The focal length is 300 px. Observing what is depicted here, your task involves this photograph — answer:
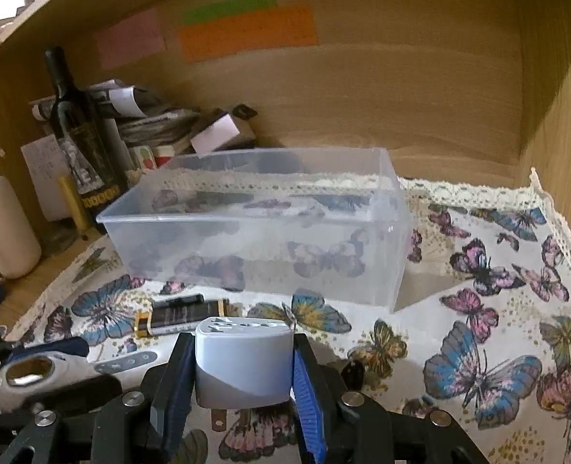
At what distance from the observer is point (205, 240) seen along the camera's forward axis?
0.218 meters

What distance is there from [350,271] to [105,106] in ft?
1.251

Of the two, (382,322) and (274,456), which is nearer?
(274,456)

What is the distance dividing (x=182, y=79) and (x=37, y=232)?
0.353 meters

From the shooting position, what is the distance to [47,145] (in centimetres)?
35.0

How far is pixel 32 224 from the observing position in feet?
1.183

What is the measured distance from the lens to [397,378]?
164 millimetres

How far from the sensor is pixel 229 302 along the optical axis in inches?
9.21

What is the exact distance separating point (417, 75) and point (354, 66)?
0.090m

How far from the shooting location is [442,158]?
15.88 inches

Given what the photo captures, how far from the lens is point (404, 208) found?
0.631ft

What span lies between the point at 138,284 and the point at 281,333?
0.217 m

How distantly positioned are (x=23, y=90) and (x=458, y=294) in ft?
2.184

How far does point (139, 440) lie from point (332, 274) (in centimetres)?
17.4

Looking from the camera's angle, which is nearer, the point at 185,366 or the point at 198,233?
the point at 185,366

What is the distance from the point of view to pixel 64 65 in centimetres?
26.9

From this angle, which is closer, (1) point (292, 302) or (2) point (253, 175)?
(1) point (292, 302)

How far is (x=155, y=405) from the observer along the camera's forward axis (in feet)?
0.211

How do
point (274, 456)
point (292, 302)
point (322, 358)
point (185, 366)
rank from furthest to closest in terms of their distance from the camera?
point (292, 302) → point (322, 358) → point (274, 456) → point (185, 366)

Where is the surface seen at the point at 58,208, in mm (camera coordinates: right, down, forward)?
(-384, -54, 403)

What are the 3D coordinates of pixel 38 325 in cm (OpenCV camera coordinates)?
(-25.0, 8.9, 21.5)

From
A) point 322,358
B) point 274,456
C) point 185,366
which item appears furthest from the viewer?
point 322,358

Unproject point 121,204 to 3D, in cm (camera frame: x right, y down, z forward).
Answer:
(-15.7, -3.1, 25.7)
